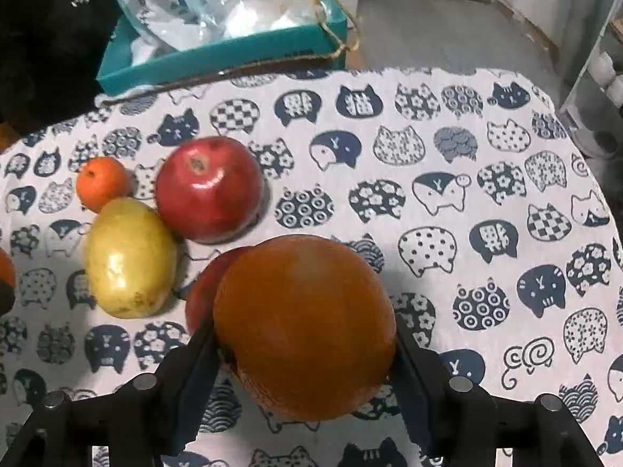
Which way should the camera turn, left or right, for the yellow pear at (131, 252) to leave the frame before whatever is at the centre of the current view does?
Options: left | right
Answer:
right
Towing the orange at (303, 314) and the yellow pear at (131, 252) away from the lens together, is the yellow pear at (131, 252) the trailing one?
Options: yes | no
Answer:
no
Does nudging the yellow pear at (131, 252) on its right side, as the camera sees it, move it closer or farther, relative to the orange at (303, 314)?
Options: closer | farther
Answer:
farther
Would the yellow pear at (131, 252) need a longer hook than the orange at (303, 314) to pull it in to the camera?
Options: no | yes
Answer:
yes
